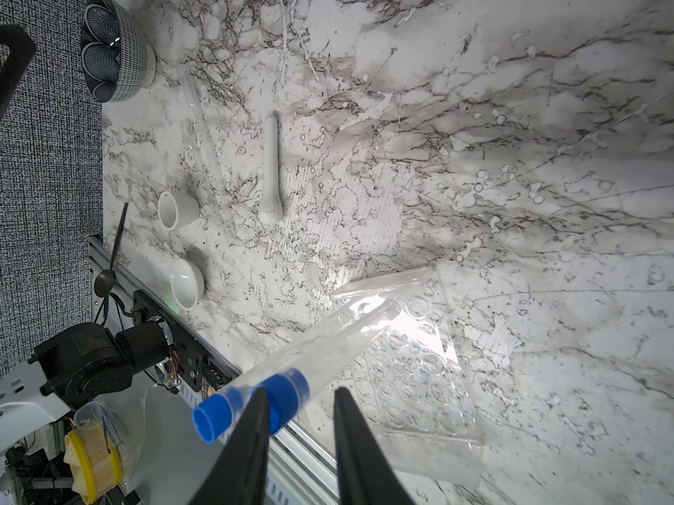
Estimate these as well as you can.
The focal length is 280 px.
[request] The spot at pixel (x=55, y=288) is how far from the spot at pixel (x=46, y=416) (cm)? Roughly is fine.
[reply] approximately 37 centimeters
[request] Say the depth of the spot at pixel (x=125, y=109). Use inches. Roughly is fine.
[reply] approximately 16 inches
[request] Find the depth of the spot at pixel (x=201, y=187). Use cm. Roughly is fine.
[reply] approximately 34 centimeters
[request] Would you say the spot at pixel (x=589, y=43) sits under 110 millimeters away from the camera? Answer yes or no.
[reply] no
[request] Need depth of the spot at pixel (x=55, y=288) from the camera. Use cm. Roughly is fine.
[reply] approximately 53 centimeters
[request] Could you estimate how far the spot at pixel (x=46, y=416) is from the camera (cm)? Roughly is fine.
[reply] approximately 29 centimeters
